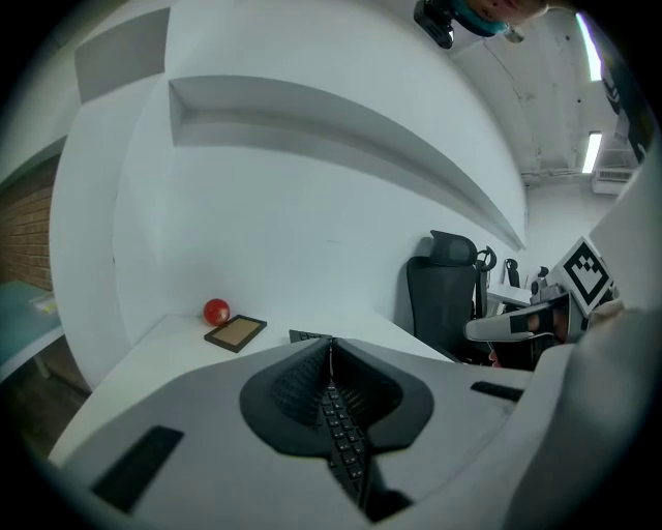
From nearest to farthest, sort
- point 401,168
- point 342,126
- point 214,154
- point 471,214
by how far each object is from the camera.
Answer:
1. point 214,154
2. point 342,126
3. point 401,168
4. point 471,214

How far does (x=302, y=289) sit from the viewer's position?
0.57 meters

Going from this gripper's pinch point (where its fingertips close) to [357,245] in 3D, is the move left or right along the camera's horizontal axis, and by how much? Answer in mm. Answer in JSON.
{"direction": "right", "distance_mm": 96}

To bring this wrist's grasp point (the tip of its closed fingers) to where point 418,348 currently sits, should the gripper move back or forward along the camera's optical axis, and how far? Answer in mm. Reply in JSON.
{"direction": "forward", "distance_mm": 300}

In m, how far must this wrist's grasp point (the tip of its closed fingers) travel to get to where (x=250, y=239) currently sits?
0.48

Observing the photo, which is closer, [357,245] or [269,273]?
[269,273]

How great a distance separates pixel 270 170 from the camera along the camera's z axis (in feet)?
1.53

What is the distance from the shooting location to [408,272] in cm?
71.7

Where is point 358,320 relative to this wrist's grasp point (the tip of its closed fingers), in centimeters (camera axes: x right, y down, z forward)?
(9.7, 17.0, 48.1)

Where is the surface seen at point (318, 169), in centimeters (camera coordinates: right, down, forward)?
(-5.1, -35.1, 52.6)

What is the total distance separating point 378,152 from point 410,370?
2.621 feet

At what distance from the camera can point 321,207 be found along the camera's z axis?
0.55 m

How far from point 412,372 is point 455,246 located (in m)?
0.96

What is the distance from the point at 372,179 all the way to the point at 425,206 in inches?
14.76

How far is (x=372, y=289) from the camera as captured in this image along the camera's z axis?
69.4 cm

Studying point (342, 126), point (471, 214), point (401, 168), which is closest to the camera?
point (342, 126)

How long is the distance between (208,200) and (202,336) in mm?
422

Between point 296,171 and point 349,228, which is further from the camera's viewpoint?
point 349,228

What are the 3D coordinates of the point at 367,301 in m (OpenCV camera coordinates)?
(0.164, 0.173, 0.693)

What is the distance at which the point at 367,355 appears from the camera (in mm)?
74

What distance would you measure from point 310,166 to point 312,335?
0.57 m

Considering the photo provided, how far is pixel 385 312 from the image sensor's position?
0.74 m

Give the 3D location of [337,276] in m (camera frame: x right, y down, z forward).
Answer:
(0.023, 0.052, 0.618)

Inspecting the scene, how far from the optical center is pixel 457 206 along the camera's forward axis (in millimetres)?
899

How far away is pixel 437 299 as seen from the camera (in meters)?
0.73

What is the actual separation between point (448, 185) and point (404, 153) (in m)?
0.47
